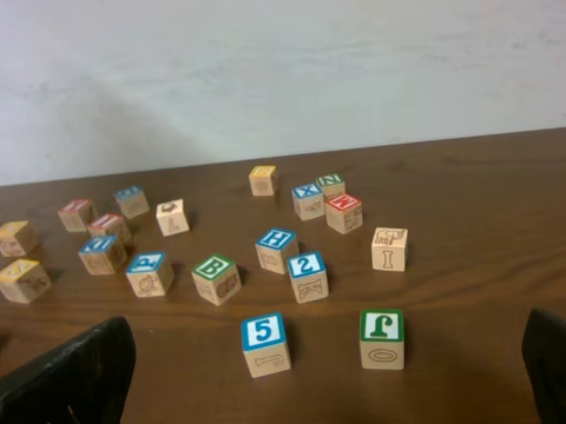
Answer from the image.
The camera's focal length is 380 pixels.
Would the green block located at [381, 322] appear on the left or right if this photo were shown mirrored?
Left.
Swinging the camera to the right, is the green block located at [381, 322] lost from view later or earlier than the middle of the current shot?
Later.
